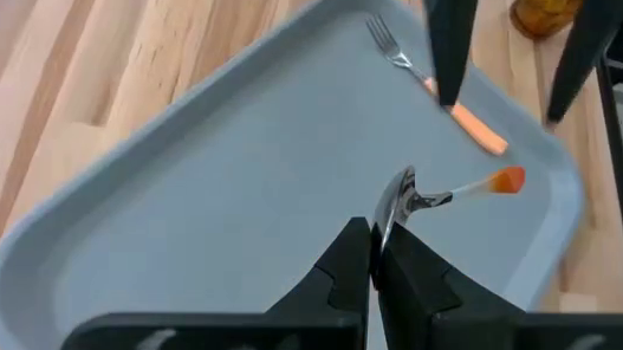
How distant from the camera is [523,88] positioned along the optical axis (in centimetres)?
43.8

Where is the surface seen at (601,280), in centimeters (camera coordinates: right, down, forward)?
(30.3, 11.1, 37.7)

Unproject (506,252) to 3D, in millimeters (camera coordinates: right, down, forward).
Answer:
(194, 77, 367)

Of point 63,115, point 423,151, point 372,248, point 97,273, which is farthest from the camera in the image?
point 423,151

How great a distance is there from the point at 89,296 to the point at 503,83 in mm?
460

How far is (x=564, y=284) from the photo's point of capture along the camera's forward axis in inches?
14.51

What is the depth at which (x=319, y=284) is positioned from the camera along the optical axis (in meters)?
0.067

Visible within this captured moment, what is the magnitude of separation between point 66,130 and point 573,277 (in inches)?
19.52

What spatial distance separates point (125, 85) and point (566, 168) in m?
0.450

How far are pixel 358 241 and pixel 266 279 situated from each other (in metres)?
0.250

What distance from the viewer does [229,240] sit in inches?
12.82

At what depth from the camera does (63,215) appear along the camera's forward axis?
29.9 cm

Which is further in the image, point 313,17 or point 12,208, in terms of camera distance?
point 313,17

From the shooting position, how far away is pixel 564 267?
14.75 inches

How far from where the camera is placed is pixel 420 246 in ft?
0.274

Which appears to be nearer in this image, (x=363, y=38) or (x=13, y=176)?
(x=13, y=176)

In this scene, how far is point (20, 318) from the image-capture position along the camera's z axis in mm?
274
